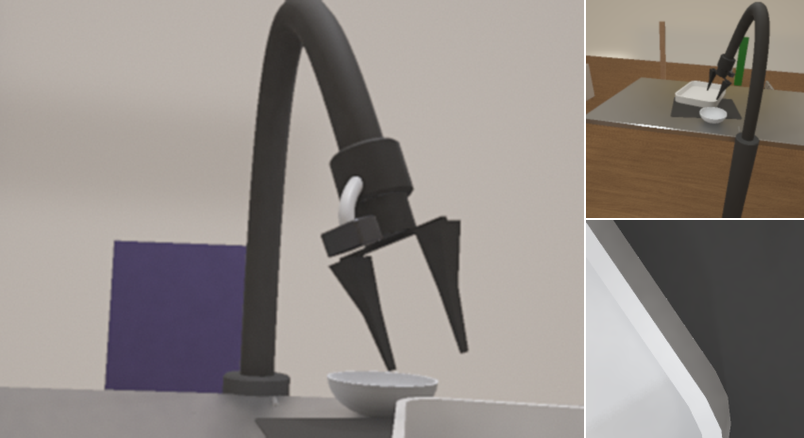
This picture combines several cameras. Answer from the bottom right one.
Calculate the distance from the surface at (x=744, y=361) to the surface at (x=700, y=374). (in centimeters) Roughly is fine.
3
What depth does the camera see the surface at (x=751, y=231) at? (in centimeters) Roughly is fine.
16
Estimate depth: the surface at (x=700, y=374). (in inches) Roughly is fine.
6
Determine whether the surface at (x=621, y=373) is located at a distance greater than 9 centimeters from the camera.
Yep
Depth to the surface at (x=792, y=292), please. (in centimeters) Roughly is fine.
17
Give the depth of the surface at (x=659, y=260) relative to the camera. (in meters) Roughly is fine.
0.17
